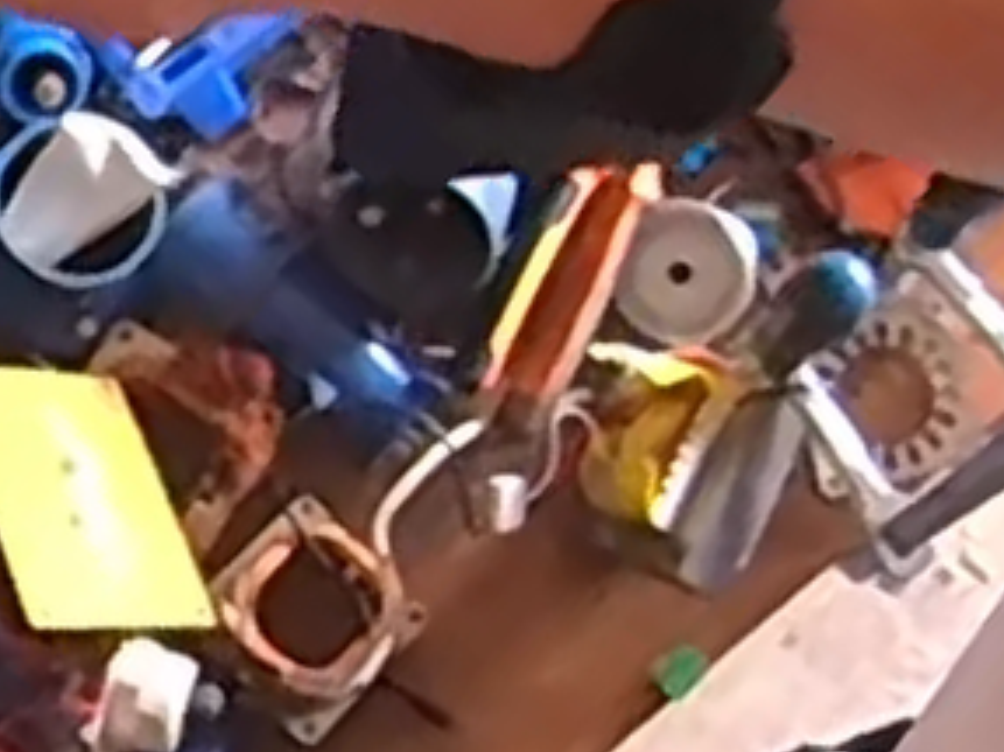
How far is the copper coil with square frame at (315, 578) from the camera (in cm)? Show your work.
Opposite edges: (389, 558), (251, 702)
True size ≈ 8.1 cm
Size in the image = sqrt((389 - 251)^2 + (702 - 558)^2) = 199 px
Focal length ≈ 2060 px
Depth = focal length * true size / size in the image = 2060 * 8.1 / 199 = 83.8 cm
